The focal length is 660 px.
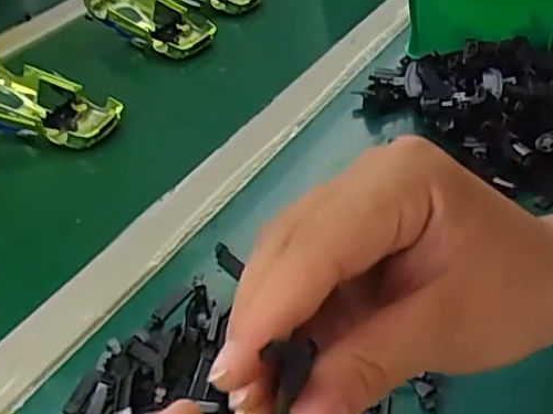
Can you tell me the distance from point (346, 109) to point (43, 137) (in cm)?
23.0

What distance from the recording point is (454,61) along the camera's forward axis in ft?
1.492

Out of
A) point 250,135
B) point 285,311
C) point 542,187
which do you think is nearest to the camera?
point 285,311

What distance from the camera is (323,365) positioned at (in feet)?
0.525

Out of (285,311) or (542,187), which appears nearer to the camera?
(285,311)

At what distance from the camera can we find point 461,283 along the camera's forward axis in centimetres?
17.6

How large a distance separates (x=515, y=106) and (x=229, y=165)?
20.1cm

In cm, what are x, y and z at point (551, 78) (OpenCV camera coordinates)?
(17.9, -8.4, 41.4)

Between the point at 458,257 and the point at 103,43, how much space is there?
0.549m

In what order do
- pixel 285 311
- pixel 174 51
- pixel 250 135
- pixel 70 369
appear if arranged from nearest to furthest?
pixel 285 311, pixel 70 369, pixel 250 135, pixel 174 51

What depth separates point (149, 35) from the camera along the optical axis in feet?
2.041

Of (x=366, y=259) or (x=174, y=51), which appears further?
(x=174, y=51)

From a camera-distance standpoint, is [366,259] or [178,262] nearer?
[366,259]

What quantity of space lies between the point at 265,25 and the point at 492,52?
13.15 inches

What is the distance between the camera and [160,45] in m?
0.622

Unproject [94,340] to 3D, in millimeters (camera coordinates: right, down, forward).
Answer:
(-93, 69, 357)

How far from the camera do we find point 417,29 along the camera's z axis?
51.3 cm

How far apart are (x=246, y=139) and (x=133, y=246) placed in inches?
4.98

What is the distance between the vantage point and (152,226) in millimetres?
424

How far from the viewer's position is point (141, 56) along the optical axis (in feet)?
2.106

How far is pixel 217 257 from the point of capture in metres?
0.390

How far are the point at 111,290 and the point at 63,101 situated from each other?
23.2cm

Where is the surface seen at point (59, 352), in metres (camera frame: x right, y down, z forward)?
(-0.110, 0.075, 0.359)
